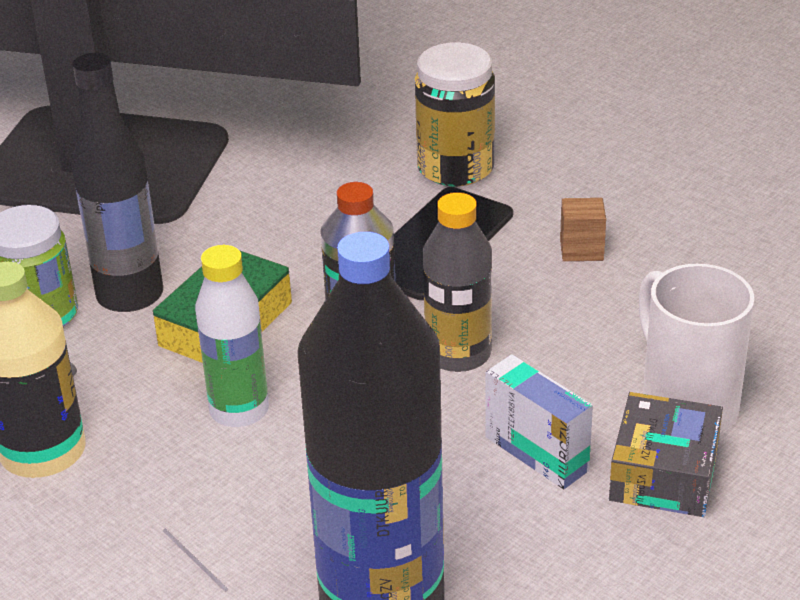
Verify: the surface at (102, 542) has smaller depth from the camera than the surface at (181, 113). yes
Can you tell how far the jar at (40, 256) is from the camera? 4.4ft
Find the distance between the bottle at (231, 340) and the camera. 4.1ft
From this vantage point, how far off is the surface at (152, 312)? 4.6ft
